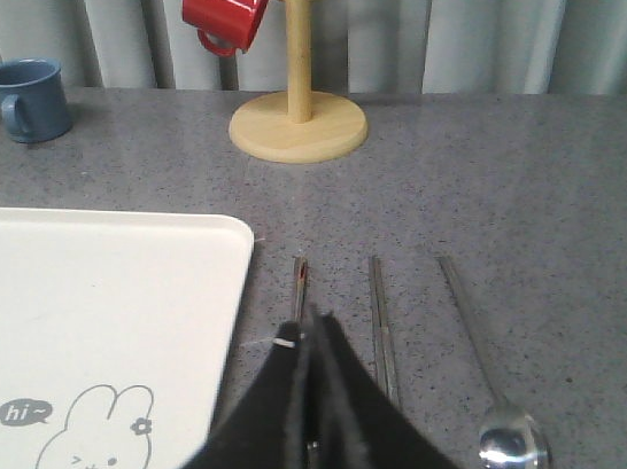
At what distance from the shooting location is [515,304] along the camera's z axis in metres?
0.398

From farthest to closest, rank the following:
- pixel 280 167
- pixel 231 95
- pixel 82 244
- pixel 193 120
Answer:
pixel 231 95 > pixel 193 120 > pixel 280 167 > pixel 82 244

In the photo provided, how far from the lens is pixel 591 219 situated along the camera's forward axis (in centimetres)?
47.3

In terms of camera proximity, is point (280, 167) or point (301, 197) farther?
point (280, 167)

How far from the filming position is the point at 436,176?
0.528 meters

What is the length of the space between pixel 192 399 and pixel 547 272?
0.267m

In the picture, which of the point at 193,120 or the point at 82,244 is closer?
the point at 82,244

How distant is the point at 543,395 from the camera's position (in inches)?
13.43

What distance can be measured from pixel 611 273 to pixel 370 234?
0.581ft

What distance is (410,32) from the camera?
2.120 ft

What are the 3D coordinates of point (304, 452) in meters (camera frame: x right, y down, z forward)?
(-0.001, 0.029, 0.077)

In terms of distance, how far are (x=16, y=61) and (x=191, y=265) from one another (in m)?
0.343

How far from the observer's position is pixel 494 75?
670mm

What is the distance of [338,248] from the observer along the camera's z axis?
0.446 metres

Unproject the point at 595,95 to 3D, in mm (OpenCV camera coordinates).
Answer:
(325, -161, 659)

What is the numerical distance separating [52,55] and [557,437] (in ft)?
2.214

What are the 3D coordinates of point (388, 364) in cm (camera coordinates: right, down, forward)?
(4.6, 8.0, 35.4)

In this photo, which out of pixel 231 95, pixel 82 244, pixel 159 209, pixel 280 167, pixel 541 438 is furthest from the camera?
pixel 231 95

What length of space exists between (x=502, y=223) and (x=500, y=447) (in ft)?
0.679

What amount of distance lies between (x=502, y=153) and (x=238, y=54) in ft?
1.078

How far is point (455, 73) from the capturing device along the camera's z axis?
2.158 feet

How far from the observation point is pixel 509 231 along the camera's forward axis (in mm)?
462
